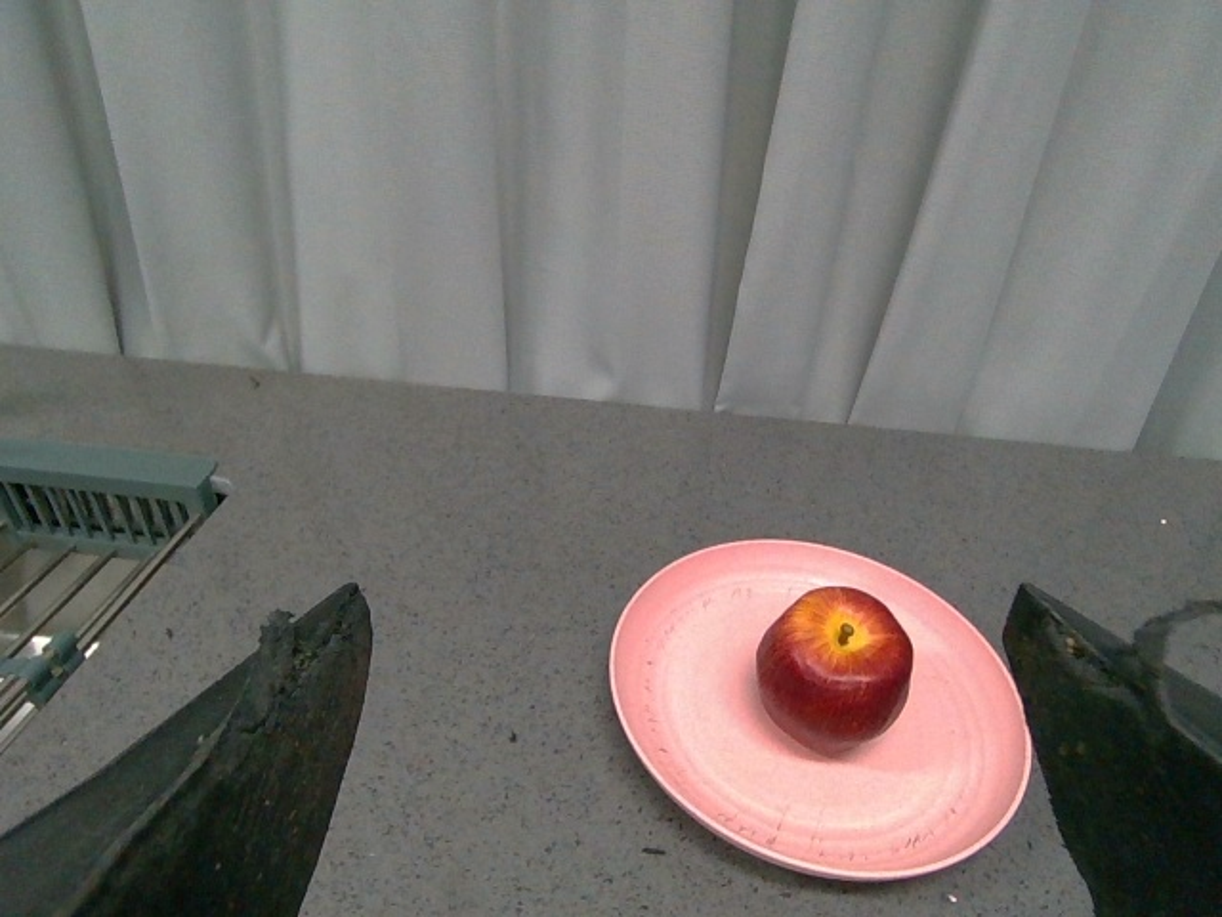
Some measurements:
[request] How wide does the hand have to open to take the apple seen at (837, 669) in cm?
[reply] Around 8.2 cm, I'd say.
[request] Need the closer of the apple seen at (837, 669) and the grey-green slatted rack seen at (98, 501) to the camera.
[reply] That's the apple.
